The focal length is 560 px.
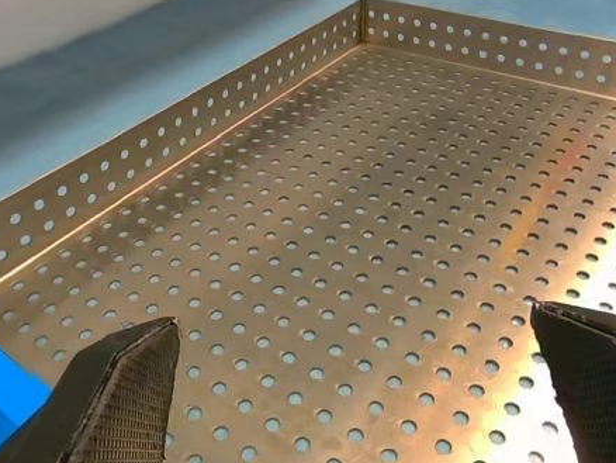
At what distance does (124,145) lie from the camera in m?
0.337

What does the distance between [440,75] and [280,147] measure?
0.503 feet

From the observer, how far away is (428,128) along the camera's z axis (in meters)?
0.387

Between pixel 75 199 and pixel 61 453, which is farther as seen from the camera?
pixel 75 199

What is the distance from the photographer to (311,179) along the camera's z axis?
0.350 m

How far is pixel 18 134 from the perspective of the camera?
42.6cm

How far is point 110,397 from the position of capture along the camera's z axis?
0.237 ft

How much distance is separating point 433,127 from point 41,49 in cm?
40.3

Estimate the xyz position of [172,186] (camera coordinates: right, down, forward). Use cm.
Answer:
(-8.6, -2.8, 35.4)

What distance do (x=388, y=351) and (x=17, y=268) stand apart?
0.203 meters

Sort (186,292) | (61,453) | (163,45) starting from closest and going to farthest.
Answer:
1. (61,453)
2. (186,292)
3. (163,45)

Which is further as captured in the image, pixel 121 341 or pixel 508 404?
pixel 508 404

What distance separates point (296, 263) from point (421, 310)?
0.070 m

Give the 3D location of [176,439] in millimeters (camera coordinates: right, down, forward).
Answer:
(-51, 82, 214)

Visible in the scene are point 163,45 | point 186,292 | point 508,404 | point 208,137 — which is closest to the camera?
point 508,404

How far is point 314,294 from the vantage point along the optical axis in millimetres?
272

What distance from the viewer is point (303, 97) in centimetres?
43.6

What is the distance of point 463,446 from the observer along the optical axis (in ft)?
0.667

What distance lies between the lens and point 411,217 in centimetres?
31.4

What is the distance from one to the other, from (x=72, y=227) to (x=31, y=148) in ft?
0.421

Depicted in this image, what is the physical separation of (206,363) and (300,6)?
0.479m

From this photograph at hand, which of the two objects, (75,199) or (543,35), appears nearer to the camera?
(75,199)

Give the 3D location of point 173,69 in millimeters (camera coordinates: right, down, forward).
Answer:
(-121, -145, 507)
